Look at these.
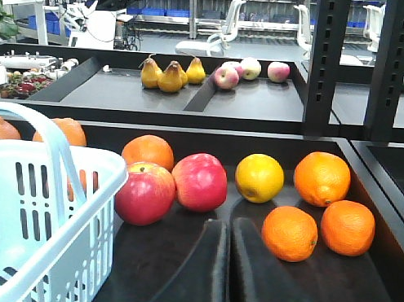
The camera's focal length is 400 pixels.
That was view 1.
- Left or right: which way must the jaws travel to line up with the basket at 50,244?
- left
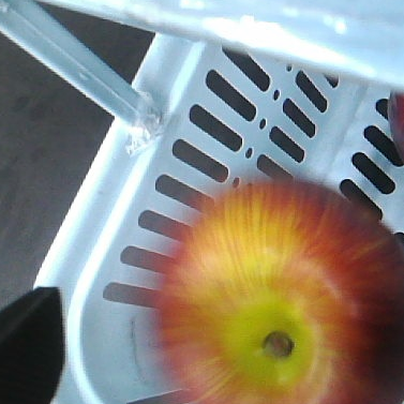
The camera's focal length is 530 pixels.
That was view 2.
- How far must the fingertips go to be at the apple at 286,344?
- 2.7 cm
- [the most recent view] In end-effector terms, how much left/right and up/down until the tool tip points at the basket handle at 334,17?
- right by 1.3 cm / up by 6.7 cm
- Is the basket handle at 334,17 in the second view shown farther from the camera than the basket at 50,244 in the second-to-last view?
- no
